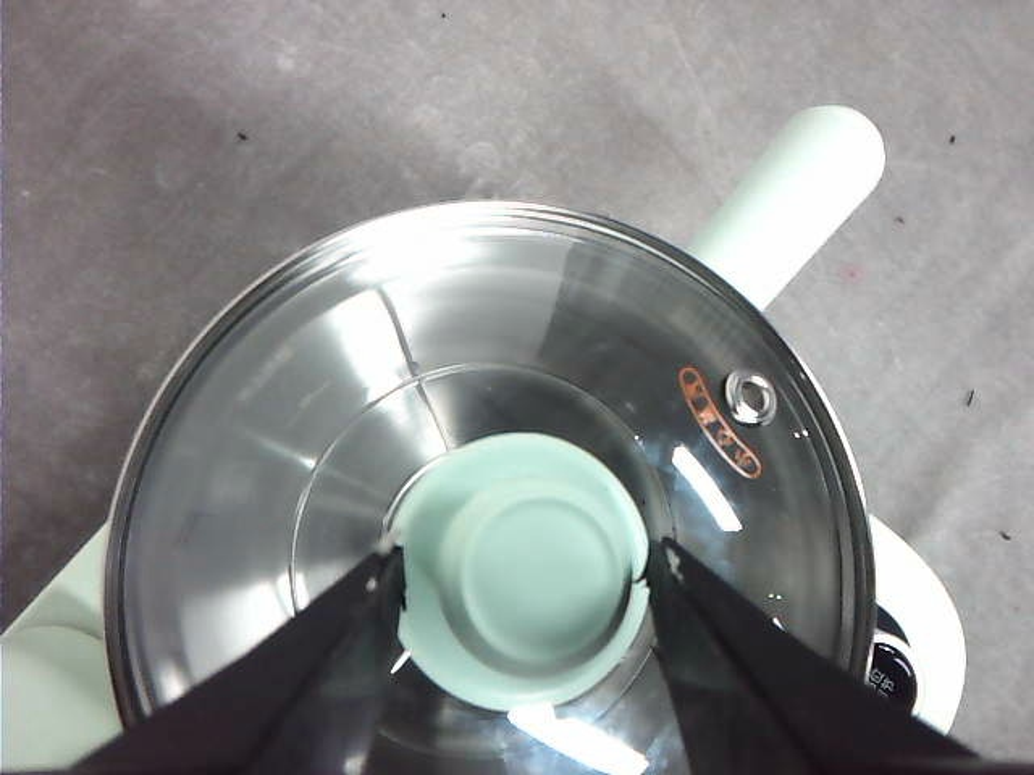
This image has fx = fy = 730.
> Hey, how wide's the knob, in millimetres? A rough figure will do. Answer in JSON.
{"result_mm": 38}
